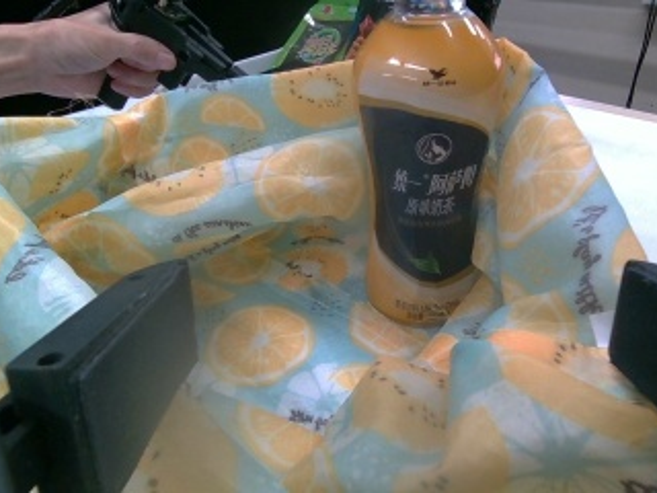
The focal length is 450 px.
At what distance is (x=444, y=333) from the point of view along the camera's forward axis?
0.206 m

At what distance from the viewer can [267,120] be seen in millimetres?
241

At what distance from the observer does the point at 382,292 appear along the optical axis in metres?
0.221

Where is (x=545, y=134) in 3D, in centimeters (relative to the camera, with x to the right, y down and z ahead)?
(7.7, -4.0, 15.4)

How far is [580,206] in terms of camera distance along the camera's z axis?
0.446 ft

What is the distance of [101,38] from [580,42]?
1419 millimetres

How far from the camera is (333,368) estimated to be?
20.4cm

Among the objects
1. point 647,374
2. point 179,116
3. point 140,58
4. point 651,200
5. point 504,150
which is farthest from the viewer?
point 140,58

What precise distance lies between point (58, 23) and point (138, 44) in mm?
66

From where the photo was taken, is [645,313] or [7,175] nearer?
[645,313]

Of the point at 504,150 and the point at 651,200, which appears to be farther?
the point at 651,200

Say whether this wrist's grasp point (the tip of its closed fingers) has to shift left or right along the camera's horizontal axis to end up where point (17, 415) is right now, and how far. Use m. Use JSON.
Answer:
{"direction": "left", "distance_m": 0.059}

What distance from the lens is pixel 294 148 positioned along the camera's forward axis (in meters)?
0.225

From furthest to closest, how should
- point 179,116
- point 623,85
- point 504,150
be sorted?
point 623,85 > point 179,116 > point 504,150

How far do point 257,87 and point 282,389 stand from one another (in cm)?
15.3

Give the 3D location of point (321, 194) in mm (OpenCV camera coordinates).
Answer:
(-3, -26, 226)

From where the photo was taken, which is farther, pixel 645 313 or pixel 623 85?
pixel 623 85

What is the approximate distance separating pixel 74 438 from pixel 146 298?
0.083 feet

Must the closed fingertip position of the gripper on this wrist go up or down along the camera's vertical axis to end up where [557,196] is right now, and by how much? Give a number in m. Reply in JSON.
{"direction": "up", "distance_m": 0.023}

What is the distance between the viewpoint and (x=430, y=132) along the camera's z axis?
16.3 cm

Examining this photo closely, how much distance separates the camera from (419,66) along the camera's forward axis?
154 millimetres

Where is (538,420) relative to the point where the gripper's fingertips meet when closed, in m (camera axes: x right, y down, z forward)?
(0.021, 0.025, -0.033)

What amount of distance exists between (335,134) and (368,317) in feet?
0.311

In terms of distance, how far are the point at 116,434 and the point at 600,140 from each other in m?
0.417

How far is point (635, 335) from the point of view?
0.075 metres

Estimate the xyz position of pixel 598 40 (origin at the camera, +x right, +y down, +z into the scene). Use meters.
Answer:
(0.808, -0.619, 1.271)

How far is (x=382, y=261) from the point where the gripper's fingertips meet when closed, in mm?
103
